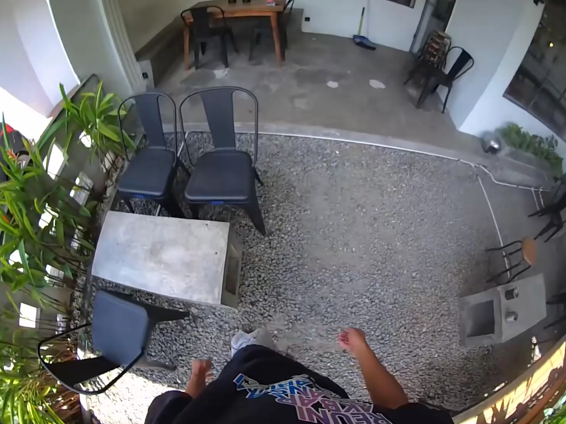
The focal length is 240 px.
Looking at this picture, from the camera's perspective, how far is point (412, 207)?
1645mm

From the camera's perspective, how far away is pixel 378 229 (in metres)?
1.577

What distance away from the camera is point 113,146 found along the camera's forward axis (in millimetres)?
1426

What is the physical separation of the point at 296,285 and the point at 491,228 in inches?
77.98

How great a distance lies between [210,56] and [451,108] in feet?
8.769

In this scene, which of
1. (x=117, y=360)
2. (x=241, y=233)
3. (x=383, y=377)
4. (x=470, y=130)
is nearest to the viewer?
(x=383, y=377)

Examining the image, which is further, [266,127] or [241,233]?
[266,127]

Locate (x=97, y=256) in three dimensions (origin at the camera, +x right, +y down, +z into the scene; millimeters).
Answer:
(-998, 252, 957)

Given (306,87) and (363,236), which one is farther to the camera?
(306,87)

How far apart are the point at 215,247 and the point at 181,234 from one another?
187 mm

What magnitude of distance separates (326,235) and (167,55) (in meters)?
2.684

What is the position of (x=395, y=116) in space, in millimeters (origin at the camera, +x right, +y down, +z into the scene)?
(1025, -864, 1836)

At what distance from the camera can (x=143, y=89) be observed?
1.880 m

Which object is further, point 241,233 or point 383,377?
point 241,233

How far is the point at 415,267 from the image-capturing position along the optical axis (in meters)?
1.447

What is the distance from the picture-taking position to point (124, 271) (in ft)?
3.243

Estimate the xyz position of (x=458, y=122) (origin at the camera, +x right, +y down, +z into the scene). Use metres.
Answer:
(1.814, -0.905, 1.782)

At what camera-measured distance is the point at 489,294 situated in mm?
993

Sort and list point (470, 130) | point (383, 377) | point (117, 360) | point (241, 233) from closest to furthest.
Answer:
point (383, 377) < point (117, 360) < point (241, 233) < point (470, 130)

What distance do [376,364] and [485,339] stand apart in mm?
1829

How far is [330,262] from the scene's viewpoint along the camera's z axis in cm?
149.0

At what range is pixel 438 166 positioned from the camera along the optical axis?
1.827 m

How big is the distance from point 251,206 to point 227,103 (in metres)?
0.603
